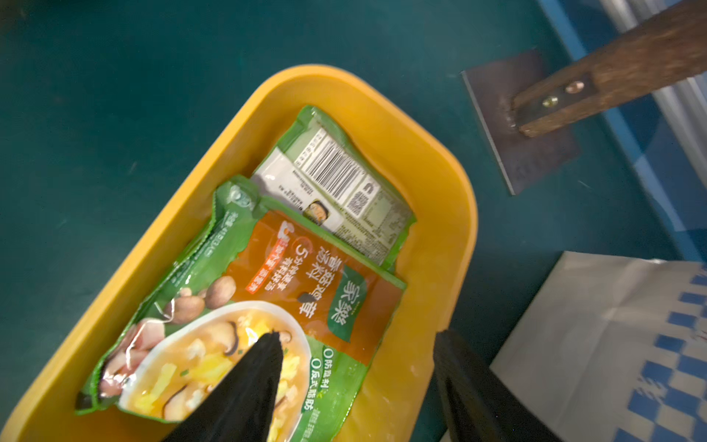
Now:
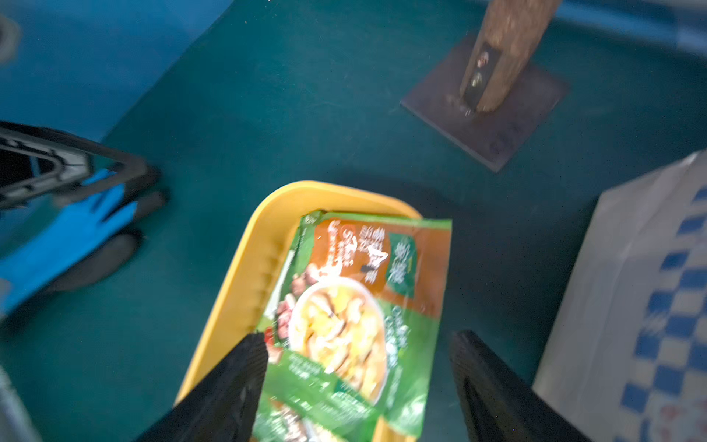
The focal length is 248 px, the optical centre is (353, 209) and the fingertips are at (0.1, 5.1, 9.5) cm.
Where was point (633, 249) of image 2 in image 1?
[618, 315]
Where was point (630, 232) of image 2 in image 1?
[610, 298]
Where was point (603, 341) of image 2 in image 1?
[586, 382]
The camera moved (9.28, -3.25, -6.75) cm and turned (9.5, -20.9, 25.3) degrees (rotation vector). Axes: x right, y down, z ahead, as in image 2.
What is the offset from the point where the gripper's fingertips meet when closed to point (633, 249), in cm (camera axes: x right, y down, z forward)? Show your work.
In image 1: (618, 315)
Lens distortion: small
With the camera's turn undone = (618, 315) rotated by (-9.5, 20.9, -25.3) degrees = (1079, 201)
Disparity in x = 1079 - 633 = 446 px
Pixels from centre = 1079 - 353 = 726 px
Depth = (focal length * move right - pixels from centre * move ahead) / disparity = (248 * 9.28 - 726 * (-6.75)) / 446 = (2301.44 - (-4900.5)) / 446 = 7201.94 / 446 = 16.1 cm
Right of the camera ≈ 18.3 cm
Down from the camera ≈ 2.5 cm
Offset = (right, down, depth) - fingertips = (18.3, 2.5, 16.1) - (0.1, 5.1, 9.5) = (18.2, -2.6, 6.6) cm
Between the fingers? no
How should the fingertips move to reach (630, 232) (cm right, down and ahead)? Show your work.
In image 1: (610, 298)
Lens distortion: small
With the camera's turn undone = (610, 298) rotated by (-9.5, 20.9, -25.3) degrees = (1017, 179)
Disparity in x = 1017 - 630 = 387 px
Pixels from centre = 1017 - 353 = 664 px
Depth = (focal length * move right - pixels from centre * move ahead) / disparity = (248 * 9.28 - 664 * (-6.75)) / 387 = (2301.44 - (-4482)) / 387 = 6783.44 / 387 = 17.5 cm
Right of the camera ≈ 19.7 cm
Down from the camera ≈ 1.5 cm
Offset = (right, down, depth) - fingertips = (19.7, 1.5, 17.5) - (0.1, 5.1, 9.5) = (19.6, -3.6, 8.0) cm
Between the fingers? no
